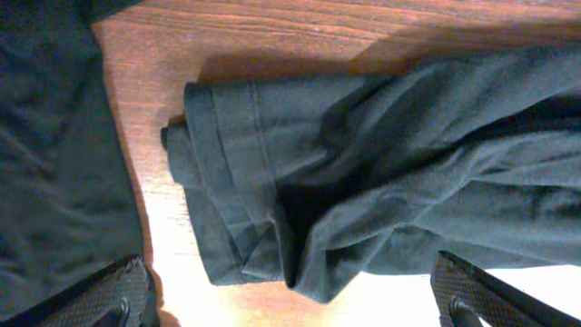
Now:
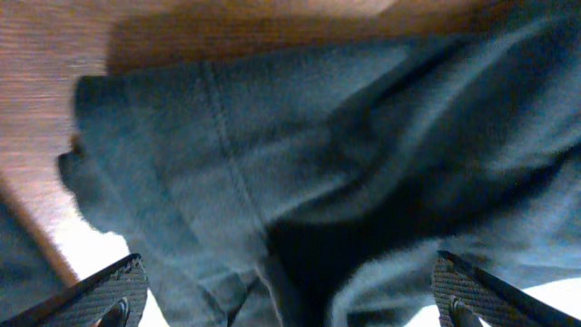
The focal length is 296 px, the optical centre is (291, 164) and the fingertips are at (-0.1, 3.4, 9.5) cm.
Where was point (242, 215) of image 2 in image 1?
[263, 170]
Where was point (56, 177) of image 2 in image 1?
[156, 143]
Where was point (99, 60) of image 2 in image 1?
[195, 76]
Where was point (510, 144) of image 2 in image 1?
[421, 133]
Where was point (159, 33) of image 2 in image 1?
[229, 64]
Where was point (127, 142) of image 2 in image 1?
[207, 115]
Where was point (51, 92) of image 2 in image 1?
[167, 92]
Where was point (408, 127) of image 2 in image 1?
[365, 125]
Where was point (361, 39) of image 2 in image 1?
[340, 73]
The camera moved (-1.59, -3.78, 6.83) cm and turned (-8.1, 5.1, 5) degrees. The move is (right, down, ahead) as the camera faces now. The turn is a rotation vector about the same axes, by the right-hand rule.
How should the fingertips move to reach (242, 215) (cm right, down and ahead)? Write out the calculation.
In image 1: (263, 170)
Lens distortion: small
Corrected for the turn = (263, 170) rotated by (8.1, -5.1, -5) degrees = (235, 131)
Parallax in y = 131 - 215 = -84 px
Pixels from centre = 131 - 164 = -33 px
Depth = (focal length * move down - pixels from centre * move ahead) / parallax = (296 * (-3.78) - (-33) * 6.83) / (-84) = (-1118.88 - (-225.39)) / (-84) = -893.49 / (-84) = 10.6 cm
Right of the camera = (x - centre x) * depth / focal length = (242 - 291) * 10.6 / 296 = -1.8 cm
Down from the camera = (y - centre y) * depth / focal length = (215 - 164) * 10.6 / 296 = 1.8 cm
From the fingertips = (right, down, depth) - fingertips = (-1.8, 1.8, 10.6) - (-0.1, 3.4, 9.5) = (-1.7, -1.6, 1.1) cm
Between the fingers? no
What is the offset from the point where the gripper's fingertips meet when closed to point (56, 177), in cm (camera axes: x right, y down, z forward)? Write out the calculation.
In image 1: (156, 143)
Lens distortion: small
Corrected for the turn = (156, 143) rotated by (8.1, -5.1, -5) degrees = (117, 112)
Parallax in y = 112 - 177 = -65 px
Pixels from centre = 112 - 164 = -52 px
Depth = (focal length * move down - pixels from centre * move ahead) / parallax = (296 * (-3.78) - (-52) * 6.83) / (-65) = (-1118.88 - (-355.16)) / (-65) = -763.72 / (-65) = 11.7 cm
Right of the camera = (x - centre x) * depth / focal length = (56 - 291) * 11.7 / 296 = -9.3 cm
Down from the camera = (y - centre y) * depth / focal length = (177 - 164) * 11.7 / 296 = 0.5 cm
From the fingertips = (right, down, depth) - fingertips = (-9.3, 0.5, 11.7) - (-0.1, 3.4, 9.5) = (-9.2, -2.9, 2.2) cm
Between the fingers? no
